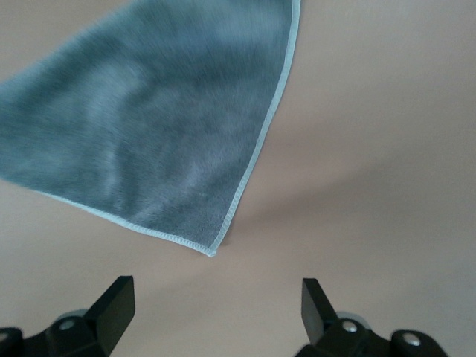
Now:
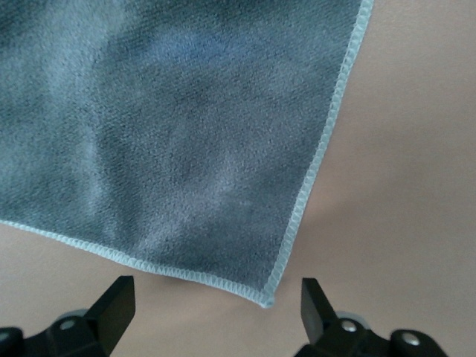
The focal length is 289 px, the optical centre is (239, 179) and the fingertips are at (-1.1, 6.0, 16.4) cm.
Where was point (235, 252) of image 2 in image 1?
[195, 224]
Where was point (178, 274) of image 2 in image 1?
[159, 235]
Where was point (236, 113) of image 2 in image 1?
[201, 140]
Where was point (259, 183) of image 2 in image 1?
[212, 183]
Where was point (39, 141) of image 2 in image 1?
[79, 147]
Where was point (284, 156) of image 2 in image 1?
[228, 168]
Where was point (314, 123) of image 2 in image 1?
[247, 150]
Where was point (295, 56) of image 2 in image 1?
[238, 110]
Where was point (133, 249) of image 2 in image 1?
[132, 218]
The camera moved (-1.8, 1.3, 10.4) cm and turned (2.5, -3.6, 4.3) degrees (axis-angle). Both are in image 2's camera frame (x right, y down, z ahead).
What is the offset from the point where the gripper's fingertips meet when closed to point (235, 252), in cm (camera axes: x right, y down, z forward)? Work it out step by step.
Match in image 1: (195, 224)
Lens distortion: small, but there's too little parallax to triangulate reliably
Depth ≈ 16.4 cm
Right of the camera = (x − centre x) × depth / focal length = (235 − 239) × 16.4 / 289 = -0.2 cm
Down from the camera = (y − centre y) × depth / focal length = (252 − 179) × 16.4 / 289 = 4.1 cm
From the fingertips = (right, down, depth) − fingertips = (-0.2, 4.1, 16.4) − (-1.1, 6.0, 16.4) = (0.9, -1.9, 0.0) cm
Between the fingers? maybe
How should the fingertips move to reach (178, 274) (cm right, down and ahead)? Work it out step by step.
Match in image 1: (159, 235)
Lens distortion: small
With the camera's turn undone = (159, 235) rotated by (-2.5, 3.6, -4.3) degrees = (182, 252)
Parallax in y = 252 − 274 = -22 px
Pixels from centre = 252 − 179 = 73 px
Depth = (focal length × move down − pixels from centre × move ahead) / parallax = (289 × 1.3 − 73 × 10.4) / (-22) = (375.7 − 759.2) / (-22) = -383.5 / (-22) = 17.4 cm
Right of the camera = (x − centre x) × depth / focal length = (178 − 239) × 17.4 / 289 = -3.7 cm
Down from the camera = (y − centre y) × depth / focal length = (274 − 179) × 17.4 / 289 = 5.7 cm
From the fingertips = (right, down, depth) − fingertips = (-3.7, 5.7, 17.4) − (-1.1, 6.0, 16.4) = (-2.6, -0.3, 1.0) cm
Between the fingers? maybe
